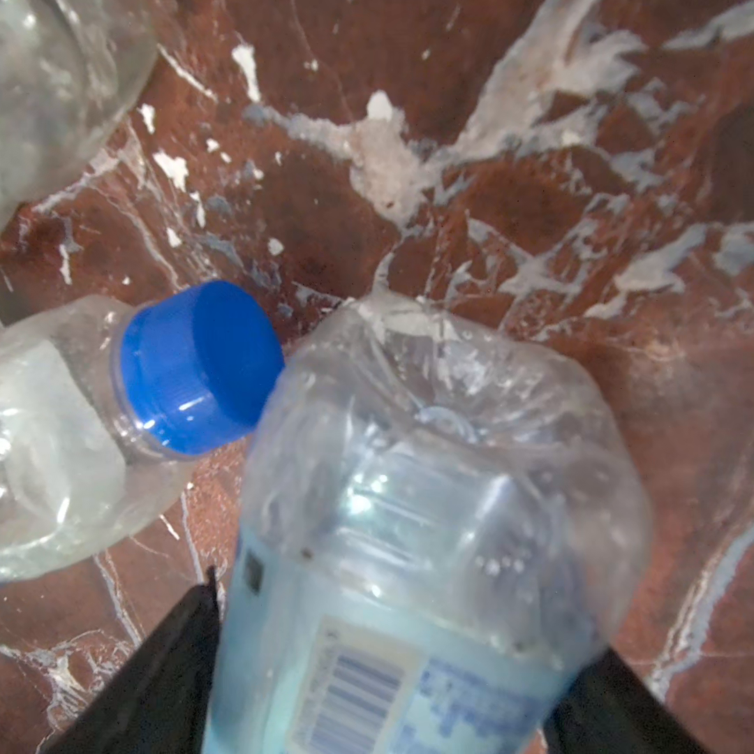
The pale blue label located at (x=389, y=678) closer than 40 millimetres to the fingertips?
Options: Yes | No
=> Yes
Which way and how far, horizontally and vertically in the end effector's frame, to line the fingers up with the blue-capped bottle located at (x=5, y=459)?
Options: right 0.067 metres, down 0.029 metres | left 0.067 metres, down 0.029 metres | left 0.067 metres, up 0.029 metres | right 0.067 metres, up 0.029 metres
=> left 0.067 metres, up 0.029 metres
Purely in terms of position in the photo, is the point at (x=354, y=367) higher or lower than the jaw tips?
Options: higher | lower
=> higher
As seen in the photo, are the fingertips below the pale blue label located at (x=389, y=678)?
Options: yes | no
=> no
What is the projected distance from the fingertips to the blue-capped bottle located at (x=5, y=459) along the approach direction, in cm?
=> 0.9 centimetres
